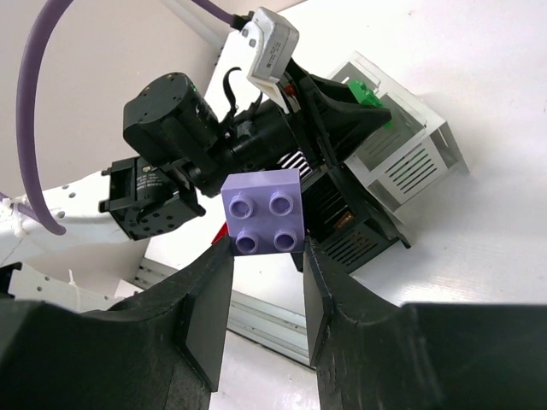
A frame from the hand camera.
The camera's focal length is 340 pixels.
the point at (x=332, y=162) distance from the light purple brick seen at (x=262, y=211) (centimeters):
20.7
the point at (x=375, y=101) distance from the point at (x=497, y=102) (centimeters):
20.3
the point at (x=164, y=122) distance from the point at (x=306, y=370) (centimeters):
39.4
the point at (x=2, y=273) distance from the point at (x=457, y=118) (centimeters):
61.5
